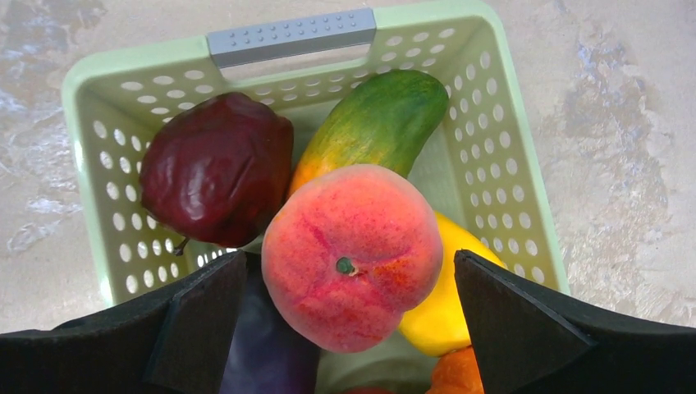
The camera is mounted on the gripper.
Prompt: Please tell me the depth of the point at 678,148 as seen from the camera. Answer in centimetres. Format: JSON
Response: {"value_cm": 28.6}

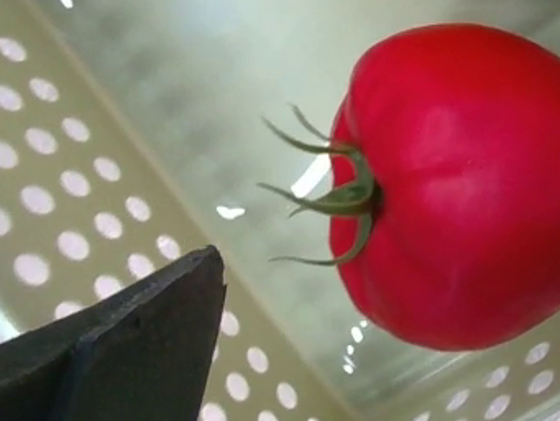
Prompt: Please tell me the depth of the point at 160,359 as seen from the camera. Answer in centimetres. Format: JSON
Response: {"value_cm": 12.3}

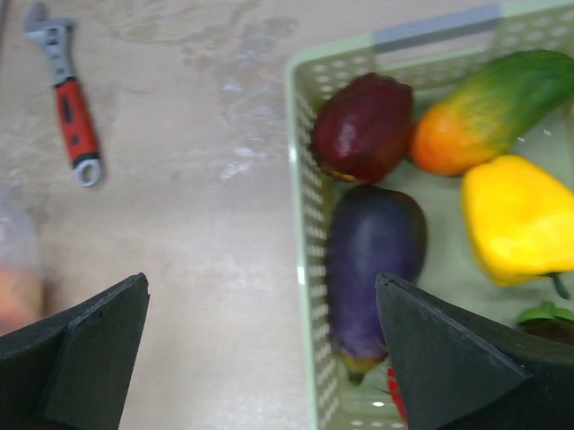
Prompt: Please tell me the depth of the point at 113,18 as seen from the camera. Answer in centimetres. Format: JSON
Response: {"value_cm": 44.5}

